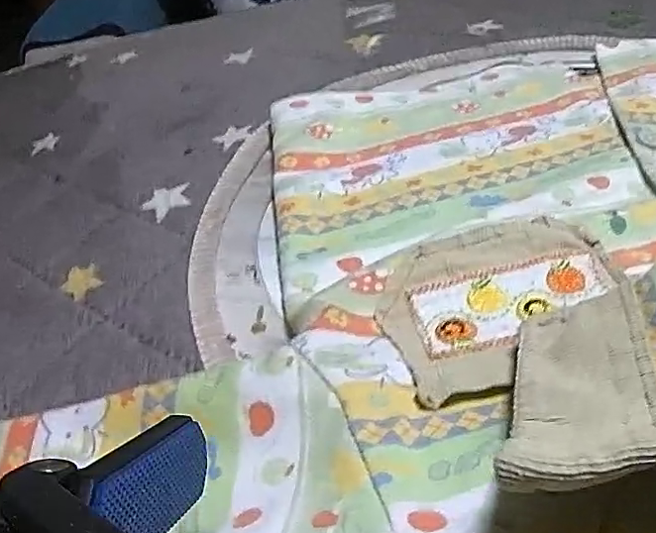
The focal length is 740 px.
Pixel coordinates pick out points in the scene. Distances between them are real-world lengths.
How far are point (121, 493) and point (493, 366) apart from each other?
129 millimetres

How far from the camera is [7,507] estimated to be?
0.091 metres

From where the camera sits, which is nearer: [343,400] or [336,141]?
[343,400]

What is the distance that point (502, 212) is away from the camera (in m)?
0.275

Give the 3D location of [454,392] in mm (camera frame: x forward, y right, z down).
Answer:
(207, 36, 36)

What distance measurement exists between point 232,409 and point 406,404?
0.050 meters

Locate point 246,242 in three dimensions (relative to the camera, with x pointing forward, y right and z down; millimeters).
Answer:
(298, -33, -10)

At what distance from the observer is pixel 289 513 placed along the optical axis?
0.179 metres

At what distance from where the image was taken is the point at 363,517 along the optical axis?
0.173 meters

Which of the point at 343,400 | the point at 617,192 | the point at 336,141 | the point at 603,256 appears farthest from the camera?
the point at 336,141

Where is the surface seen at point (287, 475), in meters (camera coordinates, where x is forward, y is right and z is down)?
(0.191, -0.012, 0.055)

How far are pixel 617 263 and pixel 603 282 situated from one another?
0.012m

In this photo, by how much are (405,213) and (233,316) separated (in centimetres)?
8.0

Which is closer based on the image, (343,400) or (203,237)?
(343,400)

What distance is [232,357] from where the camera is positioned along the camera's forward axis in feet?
0.803

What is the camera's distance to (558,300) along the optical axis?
23.2cm

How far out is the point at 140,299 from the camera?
10.97 inches

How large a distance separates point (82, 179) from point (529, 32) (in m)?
0.275

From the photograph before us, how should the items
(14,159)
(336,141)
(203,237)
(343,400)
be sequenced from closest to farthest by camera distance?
(343,400)
(203,237)
(336,141)
(14,159)

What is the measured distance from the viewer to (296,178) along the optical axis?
32.3cm

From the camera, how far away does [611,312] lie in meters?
0.188

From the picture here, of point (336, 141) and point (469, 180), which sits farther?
point (336, 141)

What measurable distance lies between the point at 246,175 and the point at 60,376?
0.134 meters
